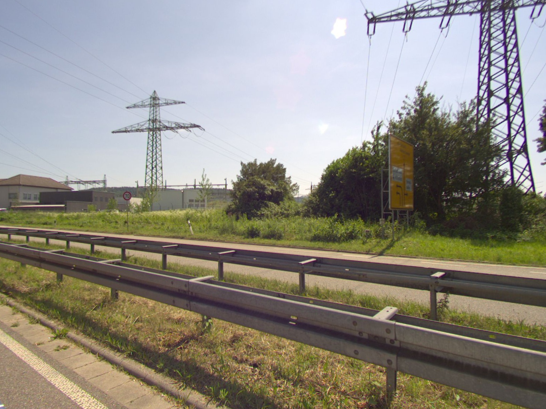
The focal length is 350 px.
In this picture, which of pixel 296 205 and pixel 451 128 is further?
pixel 296 205

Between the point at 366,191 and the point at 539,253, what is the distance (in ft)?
41.5

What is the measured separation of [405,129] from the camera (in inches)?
984

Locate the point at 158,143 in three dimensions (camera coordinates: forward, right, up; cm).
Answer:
(6553, -2200, 1139)

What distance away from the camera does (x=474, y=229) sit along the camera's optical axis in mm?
20373

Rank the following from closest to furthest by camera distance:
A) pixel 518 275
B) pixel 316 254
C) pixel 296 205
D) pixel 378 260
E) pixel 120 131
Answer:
1. pixel 518 275
2. pixel 378 260
3. pixel 316 254
4. pixel 296 205
5. pixel 120 131

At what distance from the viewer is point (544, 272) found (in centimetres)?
1085

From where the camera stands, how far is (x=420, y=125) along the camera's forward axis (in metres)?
24.0

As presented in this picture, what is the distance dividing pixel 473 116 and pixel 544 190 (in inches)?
233

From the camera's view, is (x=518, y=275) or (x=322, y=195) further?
(x=322, y=195)

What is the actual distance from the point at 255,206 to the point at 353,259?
1792 centimetres

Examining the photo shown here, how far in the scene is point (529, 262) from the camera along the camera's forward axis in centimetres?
1272

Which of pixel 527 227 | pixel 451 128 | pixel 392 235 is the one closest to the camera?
pixel 392 235

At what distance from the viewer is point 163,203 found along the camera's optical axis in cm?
4547

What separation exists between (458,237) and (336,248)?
24.2ft

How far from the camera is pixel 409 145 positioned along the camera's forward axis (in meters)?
18.7

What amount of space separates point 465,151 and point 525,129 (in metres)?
8.60

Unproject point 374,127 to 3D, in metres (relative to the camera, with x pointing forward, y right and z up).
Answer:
(24.01, 6.74, 5.02)

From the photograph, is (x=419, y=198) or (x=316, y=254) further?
(x=419, y=198)

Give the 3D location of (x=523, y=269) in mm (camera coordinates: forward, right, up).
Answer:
(11510, 7707, -1952)

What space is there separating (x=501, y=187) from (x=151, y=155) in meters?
57.6

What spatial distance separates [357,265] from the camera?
11357 mm

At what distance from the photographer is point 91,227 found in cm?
3358
